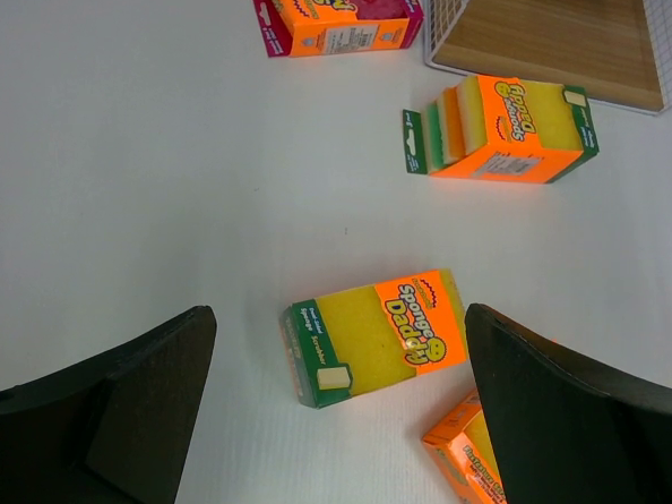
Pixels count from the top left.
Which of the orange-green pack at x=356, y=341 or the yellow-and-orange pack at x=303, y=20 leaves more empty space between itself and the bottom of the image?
the yellow-and-orange pack
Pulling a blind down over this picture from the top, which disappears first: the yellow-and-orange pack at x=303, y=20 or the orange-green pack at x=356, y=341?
the yellow-and-orange pack
